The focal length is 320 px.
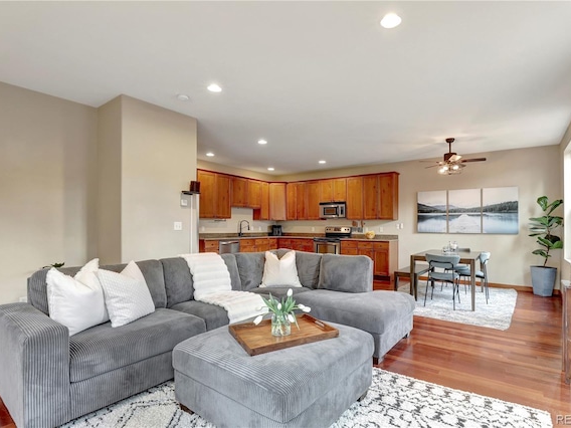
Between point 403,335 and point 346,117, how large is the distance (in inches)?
109

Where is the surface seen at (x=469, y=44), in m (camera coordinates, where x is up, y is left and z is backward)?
(1.35, -1.47, -2.48)

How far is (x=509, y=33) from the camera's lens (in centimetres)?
232

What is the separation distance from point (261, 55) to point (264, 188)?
5704 mm

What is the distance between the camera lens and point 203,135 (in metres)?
5.24

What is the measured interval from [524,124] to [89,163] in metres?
5.89

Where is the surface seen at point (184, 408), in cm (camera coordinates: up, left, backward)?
(-123, 64, -205)

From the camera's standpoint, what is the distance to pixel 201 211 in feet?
22.1

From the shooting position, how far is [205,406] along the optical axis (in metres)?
1.85

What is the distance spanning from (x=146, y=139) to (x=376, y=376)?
3.56 metres

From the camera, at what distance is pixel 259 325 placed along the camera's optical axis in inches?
89.2

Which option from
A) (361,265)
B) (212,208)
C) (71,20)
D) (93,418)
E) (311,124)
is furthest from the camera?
(212,208)

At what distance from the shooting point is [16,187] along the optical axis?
358 centimetres

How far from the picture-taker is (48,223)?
3.80 metres

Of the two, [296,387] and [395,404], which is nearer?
[296,387]

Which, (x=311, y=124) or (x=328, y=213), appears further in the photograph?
(x=328, y=213)

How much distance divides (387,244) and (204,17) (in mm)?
5646

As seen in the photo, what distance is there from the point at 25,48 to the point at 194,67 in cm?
136

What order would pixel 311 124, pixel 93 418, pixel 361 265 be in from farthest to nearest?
pixel 311 124 → pixel 361 265 → pixel 93 418

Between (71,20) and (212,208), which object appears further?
(212,208)

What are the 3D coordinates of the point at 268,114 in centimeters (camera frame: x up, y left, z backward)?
(131, 21, -419)

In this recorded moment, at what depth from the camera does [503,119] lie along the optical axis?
165 inches

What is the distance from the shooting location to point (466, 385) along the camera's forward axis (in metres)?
2.34
